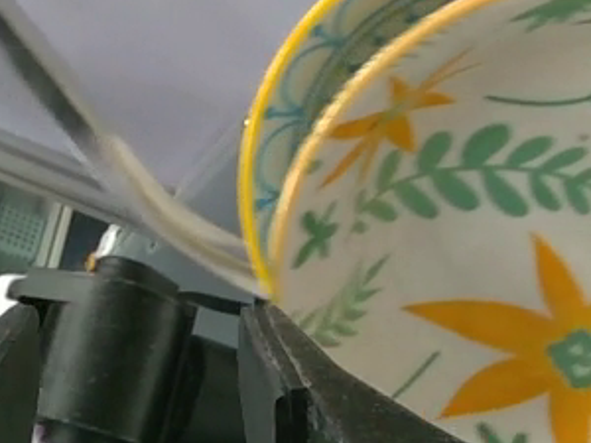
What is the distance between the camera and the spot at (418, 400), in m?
0.193
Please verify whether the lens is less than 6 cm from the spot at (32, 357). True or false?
False.
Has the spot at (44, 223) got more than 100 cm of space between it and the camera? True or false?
True.
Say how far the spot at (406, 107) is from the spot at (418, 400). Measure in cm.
7.2
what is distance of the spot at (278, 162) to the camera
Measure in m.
0.191
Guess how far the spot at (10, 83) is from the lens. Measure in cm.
61.8
